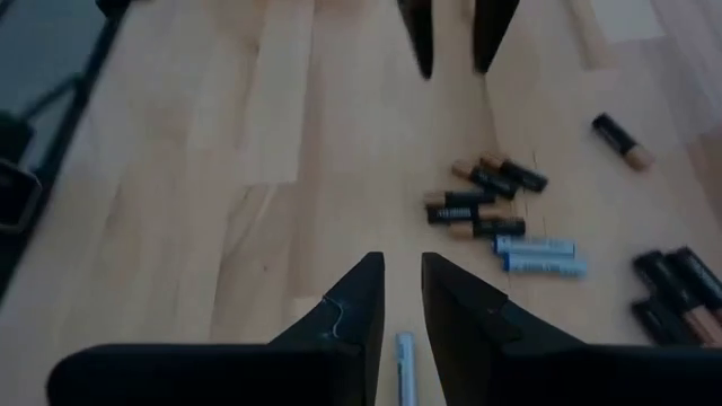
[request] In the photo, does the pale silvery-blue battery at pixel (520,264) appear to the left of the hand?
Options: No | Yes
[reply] No
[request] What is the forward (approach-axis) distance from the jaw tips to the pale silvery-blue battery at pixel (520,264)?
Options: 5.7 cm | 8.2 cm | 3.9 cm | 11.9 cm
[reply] 8.2 cm
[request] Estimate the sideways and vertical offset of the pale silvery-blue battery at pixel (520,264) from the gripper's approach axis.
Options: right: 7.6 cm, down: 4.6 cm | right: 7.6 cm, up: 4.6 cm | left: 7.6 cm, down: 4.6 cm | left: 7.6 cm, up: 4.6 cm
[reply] right: 7.6 cm, down: 4.6 cm
